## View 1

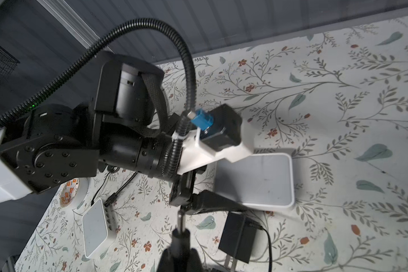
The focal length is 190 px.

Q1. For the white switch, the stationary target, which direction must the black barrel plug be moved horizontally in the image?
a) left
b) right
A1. b)

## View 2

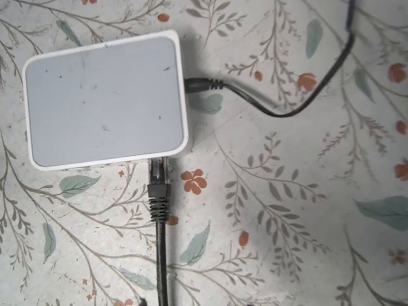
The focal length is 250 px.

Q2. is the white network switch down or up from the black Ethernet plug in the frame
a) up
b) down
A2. a)

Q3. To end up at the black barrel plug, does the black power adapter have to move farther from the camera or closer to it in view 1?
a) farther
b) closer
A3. b)

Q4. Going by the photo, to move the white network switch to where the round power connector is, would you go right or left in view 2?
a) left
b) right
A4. b)

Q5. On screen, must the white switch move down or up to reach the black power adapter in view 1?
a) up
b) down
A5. b)

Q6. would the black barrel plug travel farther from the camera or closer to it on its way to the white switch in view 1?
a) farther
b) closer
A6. a)

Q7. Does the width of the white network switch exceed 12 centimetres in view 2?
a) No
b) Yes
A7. a)

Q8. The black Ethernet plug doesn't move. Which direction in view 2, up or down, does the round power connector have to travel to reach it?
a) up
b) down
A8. b)

